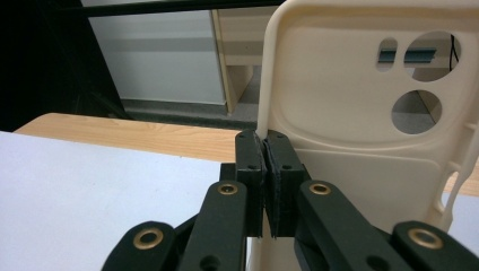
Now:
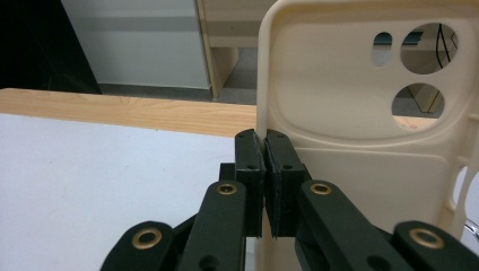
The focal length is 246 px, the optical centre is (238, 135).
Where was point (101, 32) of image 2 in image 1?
[125, 52]
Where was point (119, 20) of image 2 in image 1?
[141, 42]
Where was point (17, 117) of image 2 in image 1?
[63, 142]
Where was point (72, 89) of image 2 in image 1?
[98, 105]
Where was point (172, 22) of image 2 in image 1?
[190, 42]
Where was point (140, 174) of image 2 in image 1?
[168, 197]
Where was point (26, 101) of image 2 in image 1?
[67, 125]
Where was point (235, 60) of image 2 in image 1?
[250, 76]
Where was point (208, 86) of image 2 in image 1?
[223, 102]
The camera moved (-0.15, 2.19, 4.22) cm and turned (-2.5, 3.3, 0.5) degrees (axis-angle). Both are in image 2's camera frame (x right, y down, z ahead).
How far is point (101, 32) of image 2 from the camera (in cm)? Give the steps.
In image 1: (125, 52)
Lens distortion: small
Without the rotation = (125, 52) rotated by (2.5, -3.3, -0.5) degrees = (105, 38)
Shift in y = 38 - 32 = 6 px, too small to triangulate
Depth by eye ≈ 140.8 cm
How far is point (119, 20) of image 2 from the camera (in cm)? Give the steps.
In image 1: (141, 42)
Lens distortion: small
Without the rotation = (141, 42) rotated by (2.5, -3.3, -0.5) degrees = (121, 28)
Shift in y = 28 - 20 = 8 px, too small to triangulate
Depth by eye ≈ 133.6 cm
